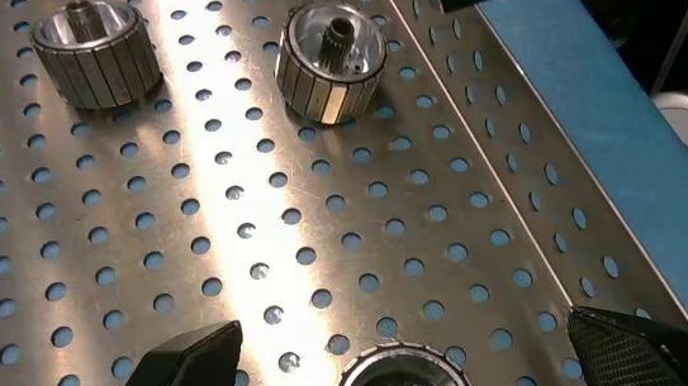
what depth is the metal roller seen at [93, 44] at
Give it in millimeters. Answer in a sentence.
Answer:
From where the picture was taken, the metal roller seen at [93, 44] is about 154 millimeters away.
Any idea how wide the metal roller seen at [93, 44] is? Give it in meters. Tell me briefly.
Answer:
The metal roller seen at [93, 44] measures 0.034 meters across.
